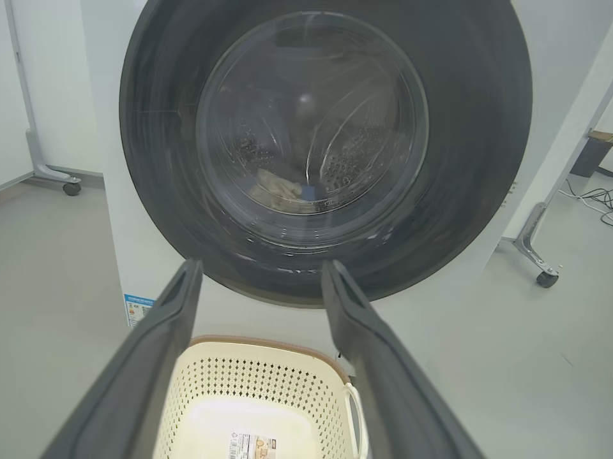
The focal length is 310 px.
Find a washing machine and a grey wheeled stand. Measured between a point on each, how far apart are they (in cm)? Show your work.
Washing machine: at (316, 123), depth ~ 42.6 cm
Grey wheeled stand: at (549, 276), depth ~ 98.5 cm
Gap across the image ~ 92.6 cm
Depth gap = 98.5 - 42.6 = 55.9 cm
Straight-line distance = sqrt(gap across the image**2 + depth gap**2) = sqrt(92.6**2 + 55.9**2) = 108.2 cm
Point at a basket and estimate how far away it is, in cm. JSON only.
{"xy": [262, 396], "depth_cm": 56.6}
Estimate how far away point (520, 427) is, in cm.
57.9
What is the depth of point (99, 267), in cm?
87.2
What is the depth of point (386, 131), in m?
0.40
